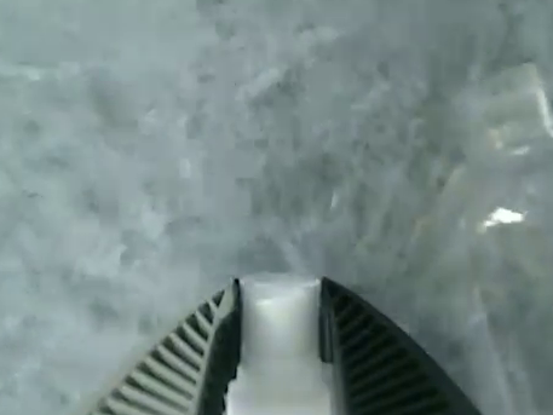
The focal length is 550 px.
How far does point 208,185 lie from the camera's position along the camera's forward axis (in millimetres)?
149

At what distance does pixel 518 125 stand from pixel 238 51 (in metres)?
0.075

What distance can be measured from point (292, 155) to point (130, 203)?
46 millimetres

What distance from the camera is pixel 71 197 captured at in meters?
0.154

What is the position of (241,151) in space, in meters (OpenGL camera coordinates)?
(-0.009, 0.015, -0.148)

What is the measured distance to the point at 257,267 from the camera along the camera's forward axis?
0.148 meters

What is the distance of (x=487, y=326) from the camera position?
0.140 meters

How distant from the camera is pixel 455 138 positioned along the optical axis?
0.140m

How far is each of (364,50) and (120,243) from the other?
0.083 m

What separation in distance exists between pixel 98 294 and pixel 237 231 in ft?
0.141

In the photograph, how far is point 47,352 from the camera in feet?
0.513

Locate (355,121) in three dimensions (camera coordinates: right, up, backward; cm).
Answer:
(2.1, 2.2, -14.3)

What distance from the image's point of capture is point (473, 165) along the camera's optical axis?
140 mm

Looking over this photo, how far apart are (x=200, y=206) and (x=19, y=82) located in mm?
59

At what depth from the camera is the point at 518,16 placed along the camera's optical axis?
0.137 m

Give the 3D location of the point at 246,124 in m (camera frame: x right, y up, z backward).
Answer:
(-0.008, 0.022, -0.147)

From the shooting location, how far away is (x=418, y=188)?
5.58 inches

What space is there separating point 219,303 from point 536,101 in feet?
0.307
